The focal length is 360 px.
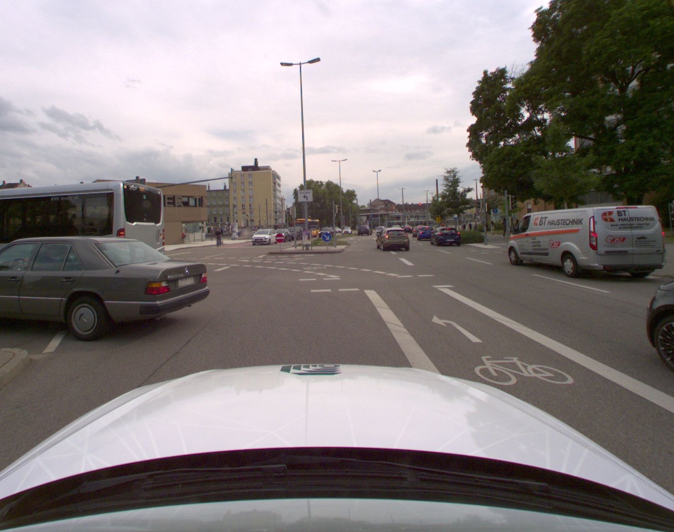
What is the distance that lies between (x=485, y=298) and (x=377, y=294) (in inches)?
87.1

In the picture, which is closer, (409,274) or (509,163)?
(409,274)

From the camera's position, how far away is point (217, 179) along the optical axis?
2741cm

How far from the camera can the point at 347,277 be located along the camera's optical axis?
11.2 meters

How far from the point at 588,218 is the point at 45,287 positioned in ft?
40.0

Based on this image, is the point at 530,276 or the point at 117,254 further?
the point at 530,276

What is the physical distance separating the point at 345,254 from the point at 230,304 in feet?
43.9

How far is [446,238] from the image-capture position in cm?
2716

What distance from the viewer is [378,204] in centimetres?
7825

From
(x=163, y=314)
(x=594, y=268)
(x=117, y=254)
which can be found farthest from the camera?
(x=594, y=268)

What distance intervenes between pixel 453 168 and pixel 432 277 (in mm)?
26059

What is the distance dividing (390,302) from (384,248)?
15349 millimetres

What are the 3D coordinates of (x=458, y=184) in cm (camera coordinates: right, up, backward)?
(1105, 756, -3397)

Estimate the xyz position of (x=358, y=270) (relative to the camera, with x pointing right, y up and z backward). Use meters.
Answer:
(0.70, -0.11, -12.94)

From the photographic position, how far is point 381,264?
1478 centimetres

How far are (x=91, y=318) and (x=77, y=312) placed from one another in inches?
8.8

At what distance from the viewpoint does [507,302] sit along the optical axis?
7394mm

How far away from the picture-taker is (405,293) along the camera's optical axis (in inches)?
333

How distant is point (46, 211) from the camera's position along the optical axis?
45.8 ft

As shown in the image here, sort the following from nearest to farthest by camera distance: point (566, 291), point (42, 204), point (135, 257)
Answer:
point (135, 257) < point (566, 291) < point (42, 204)

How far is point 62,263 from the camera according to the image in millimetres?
5356

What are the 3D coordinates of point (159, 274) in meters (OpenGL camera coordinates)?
(-2.42, -0.12, -4.76)

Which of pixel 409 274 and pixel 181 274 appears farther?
pixel 409 274
